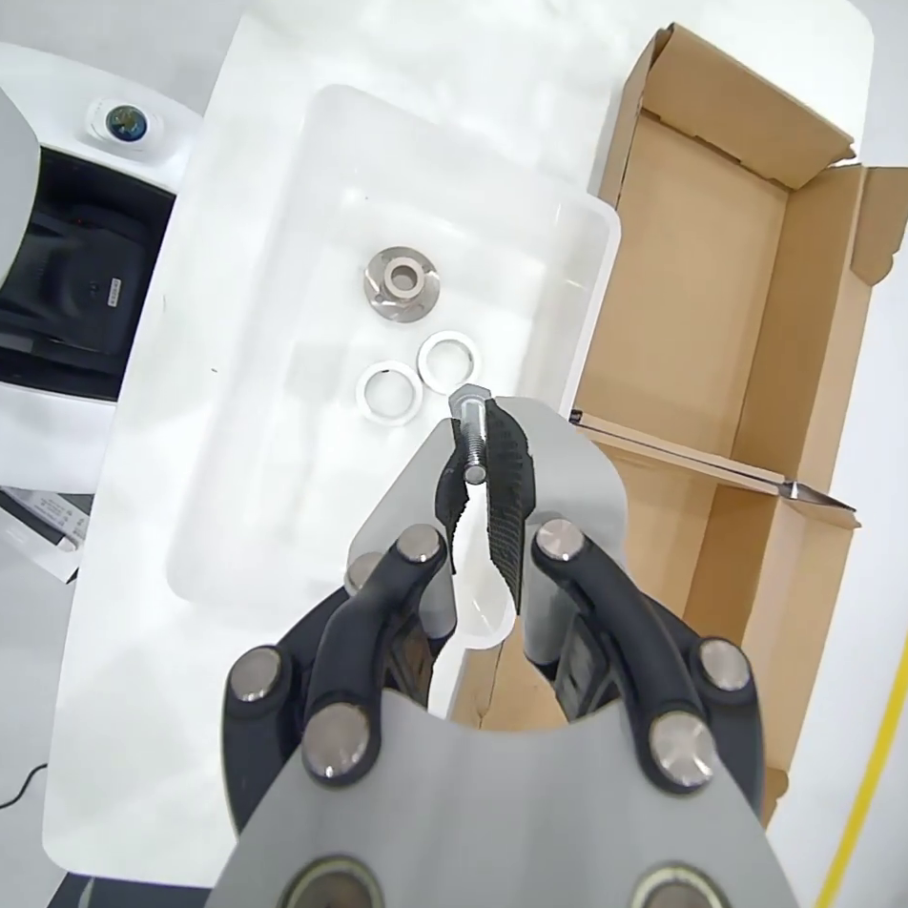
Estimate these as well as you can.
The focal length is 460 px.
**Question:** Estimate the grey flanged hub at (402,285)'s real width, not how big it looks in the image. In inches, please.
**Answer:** It measures about 2.2 inches.

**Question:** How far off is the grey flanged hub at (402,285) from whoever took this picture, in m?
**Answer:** 0.342 meters from the camera.

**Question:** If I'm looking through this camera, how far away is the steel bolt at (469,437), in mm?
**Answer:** Approximately 125 millimeters.

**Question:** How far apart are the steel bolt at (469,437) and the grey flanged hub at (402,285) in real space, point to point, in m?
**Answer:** Straight line: 0.254 meters.

